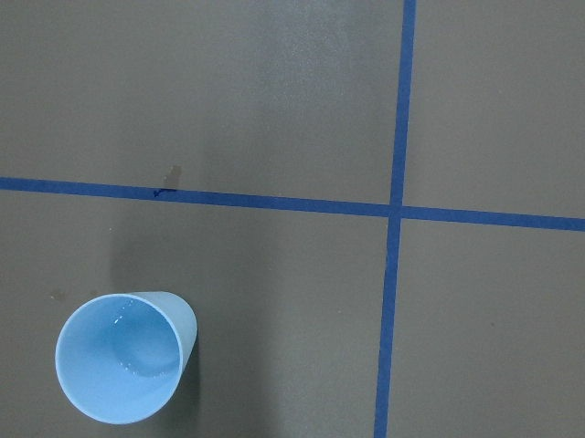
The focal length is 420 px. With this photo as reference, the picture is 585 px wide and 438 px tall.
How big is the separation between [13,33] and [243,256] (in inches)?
10.21

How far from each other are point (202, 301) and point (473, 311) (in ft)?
0.697

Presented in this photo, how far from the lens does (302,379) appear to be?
12.99 inches

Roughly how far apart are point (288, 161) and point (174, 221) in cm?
10.2

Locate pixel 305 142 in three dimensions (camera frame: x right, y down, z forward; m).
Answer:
(0.010, -0.059, 0.335)

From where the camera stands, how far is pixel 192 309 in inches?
13.06

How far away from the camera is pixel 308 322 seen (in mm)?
331

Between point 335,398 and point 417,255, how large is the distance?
0.129 metres

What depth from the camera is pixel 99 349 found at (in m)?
0.292

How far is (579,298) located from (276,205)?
250 millimetres

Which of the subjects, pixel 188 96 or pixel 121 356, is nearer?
pixel 121 356

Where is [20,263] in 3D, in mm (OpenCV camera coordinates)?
(-216, 36, 333)

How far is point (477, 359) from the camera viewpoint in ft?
1.082

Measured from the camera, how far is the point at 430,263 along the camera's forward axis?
13.06 inches

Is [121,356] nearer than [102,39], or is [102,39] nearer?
[121,356]

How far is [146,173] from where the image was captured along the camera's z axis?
0.334 metres

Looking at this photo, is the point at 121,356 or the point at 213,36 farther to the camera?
the point at 213,36

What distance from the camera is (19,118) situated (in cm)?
33.6

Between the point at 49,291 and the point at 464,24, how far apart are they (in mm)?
393

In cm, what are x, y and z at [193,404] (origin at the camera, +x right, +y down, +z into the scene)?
(-7.8, 14.7, 33.0)

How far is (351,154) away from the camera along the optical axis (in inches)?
13.16
